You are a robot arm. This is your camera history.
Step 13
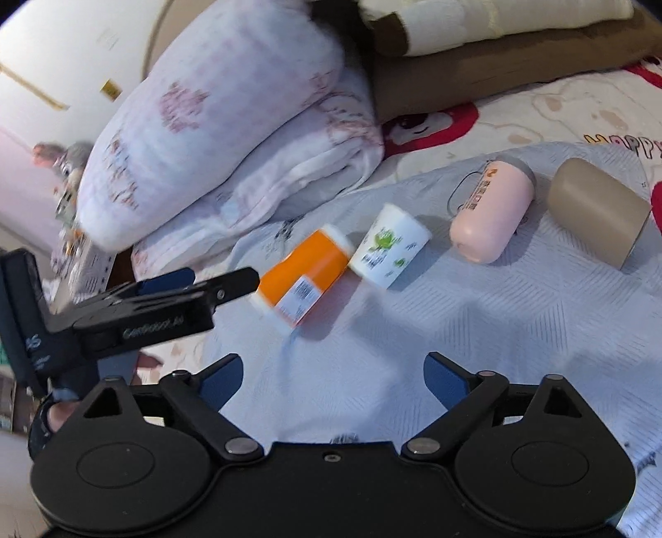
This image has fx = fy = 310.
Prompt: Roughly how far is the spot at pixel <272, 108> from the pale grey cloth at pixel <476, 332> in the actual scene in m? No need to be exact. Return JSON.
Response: {"estimate_m": 0.37}

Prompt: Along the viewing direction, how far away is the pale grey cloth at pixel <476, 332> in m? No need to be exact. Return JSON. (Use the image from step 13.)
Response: {"estimate_m": 0.28}

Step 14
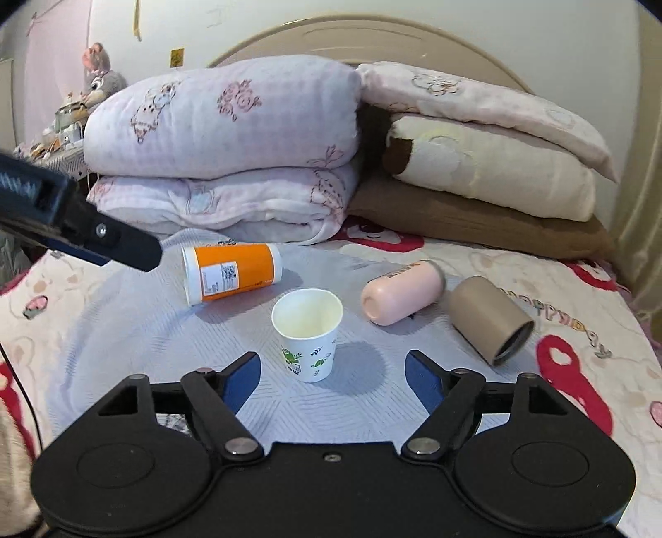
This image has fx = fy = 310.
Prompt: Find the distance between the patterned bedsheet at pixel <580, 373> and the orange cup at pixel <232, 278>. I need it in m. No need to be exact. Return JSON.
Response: {"estimate_m": 0.53}

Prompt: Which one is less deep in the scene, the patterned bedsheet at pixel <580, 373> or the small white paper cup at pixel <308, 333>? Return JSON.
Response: {"estimate": "small white paper cup"}

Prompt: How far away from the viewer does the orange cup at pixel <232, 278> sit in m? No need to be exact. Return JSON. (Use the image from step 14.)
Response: {"estimate_m": 0.38}

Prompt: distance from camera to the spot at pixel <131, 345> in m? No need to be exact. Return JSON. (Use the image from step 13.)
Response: {"estimate_m": 0.14}

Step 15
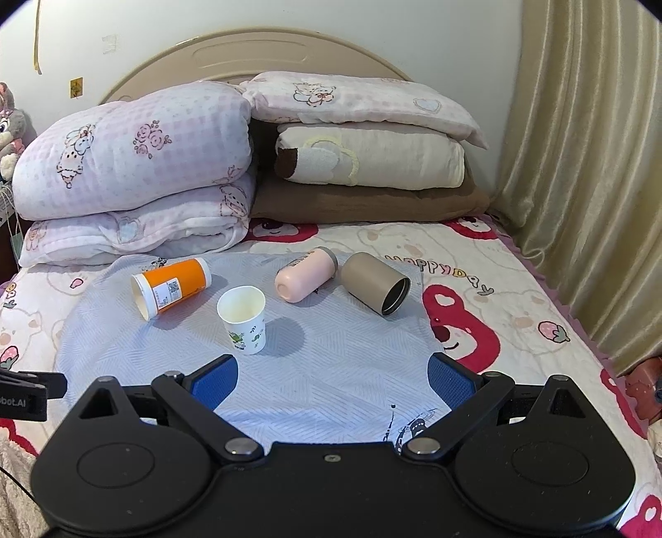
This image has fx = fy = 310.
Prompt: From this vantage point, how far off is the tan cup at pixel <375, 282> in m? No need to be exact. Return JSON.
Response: {"estimate_m": 0.49}

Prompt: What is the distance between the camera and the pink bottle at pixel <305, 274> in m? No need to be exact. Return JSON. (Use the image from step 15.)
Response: {"estimate_m": 0.51}

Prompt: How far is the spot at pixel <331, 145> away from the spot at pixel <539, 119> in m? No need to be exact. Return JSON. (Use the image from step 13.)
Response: {"estimate_m": 0.32}

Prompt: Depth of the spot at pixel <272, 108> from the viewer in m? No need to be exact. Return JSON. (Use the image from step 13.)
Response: {"estimate_m": 0.35}

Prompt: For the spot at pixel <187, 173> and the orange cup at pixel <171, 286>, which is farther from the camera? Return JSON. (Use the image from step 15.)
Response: {"estimate": "spot at pixel <187, 173>"}

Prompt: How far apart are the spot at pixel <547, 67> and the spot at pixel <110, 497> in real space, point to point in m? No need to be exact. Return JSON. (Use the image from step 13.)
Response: {"estimate_m": 0.62}

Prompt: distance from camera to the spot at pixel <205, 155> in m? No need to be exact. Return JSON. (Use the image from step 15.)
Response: {"estimate_m": 0.52}

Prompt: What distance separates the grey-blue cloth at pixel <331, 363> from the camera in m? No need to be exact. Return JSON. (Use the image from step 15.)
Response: {"estimate_m": 0.43}

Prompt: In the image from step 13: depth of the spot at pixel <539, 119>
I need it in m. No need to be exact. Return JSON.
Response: {"estimate_m": 0.34}

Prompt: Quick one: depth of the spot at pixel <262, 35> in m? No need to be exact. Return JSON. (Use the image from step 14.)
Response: {"estimate_m": 0.75}

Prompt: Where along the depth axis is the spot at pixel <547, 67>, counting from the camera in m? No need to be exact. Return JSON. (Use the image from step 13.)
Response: {"estimate_m": 0.31}

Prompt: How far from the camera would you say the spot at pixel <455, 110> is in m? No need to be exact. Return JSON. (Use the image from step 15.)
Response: {"estimate_m": 0.66}

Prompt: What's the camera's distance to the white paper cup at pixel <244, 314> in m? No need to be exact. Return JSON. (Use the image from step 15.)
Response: {"estimate_m": 0.40}

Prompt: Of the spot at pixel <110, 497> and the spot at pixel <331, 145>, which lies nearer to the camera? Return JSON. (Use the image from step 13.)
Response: {"estimate": "spot at pixel <110, 497>"}

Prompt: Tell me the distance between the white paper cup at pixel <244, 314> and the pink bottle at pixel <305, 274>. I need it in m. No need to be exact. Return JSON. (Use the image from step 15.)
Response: {"estimate_m": 0.14}

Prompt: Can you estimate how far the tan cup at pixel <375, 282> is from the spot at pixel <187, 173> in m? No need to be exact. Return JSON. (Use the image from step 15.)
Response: {"estimate_m": 0.42}

